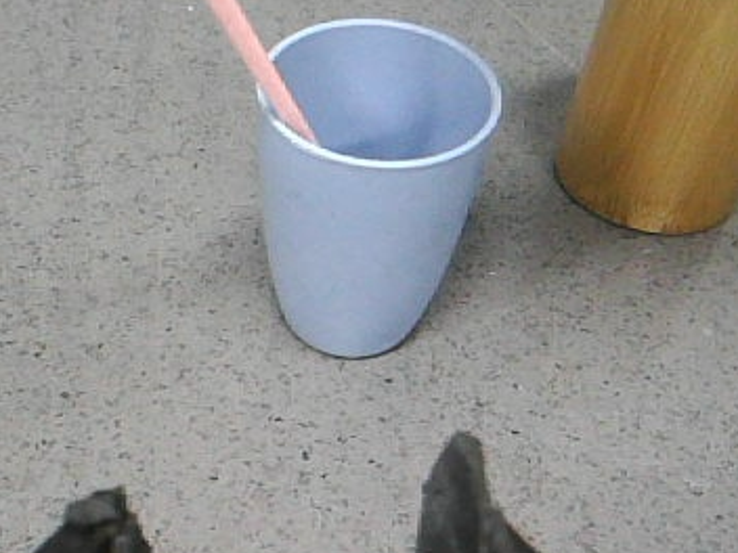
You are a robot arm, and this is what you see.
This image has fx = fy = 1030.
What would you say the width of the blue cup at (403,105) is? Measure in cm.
7.0 centimeters
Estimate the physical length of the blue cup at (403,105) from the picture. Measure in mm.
119 millimeters
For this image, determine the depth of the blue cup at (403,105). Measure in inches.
14.5 inches
